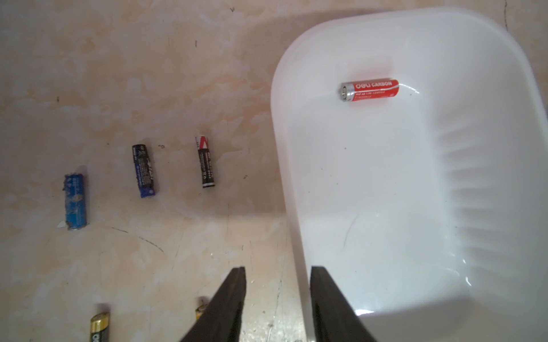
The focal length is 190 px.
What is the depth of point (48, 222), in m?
0.16
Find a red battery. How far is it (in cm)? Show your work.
Pixel: (369, 90)
Edge pixels: (339, 92), (399, 87)
Apparent size = √((399 - 339)² + (92 - 87)²) = 60 px
Physical size ≈ 5.1 cm
Depth = focal length · physical size / apparent size = 190 · 5.1 / 60 = 16.1 cm
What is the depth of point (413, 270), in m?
0.17
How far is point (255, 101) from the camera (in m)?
0.18
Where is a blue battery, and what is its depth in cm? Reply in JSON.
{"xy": [75, 203], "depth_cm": 15.5}
